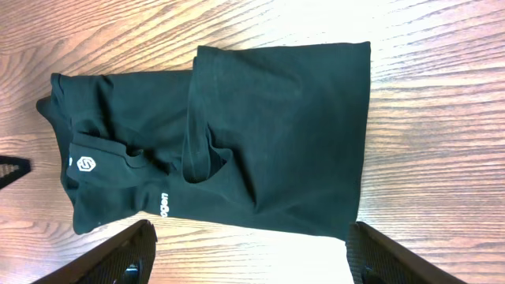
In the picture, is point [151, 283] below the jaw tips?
Yes
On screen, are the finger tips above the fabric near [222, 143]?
No
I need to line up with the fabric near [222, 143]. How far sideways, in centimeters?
Left by 3.2 cm
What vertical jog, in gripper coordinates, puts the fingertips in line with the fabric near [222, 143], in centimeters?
Down by 4.8 cm
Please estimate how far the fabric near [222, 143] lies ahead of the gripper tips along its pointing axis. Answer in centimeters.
18.3 cm
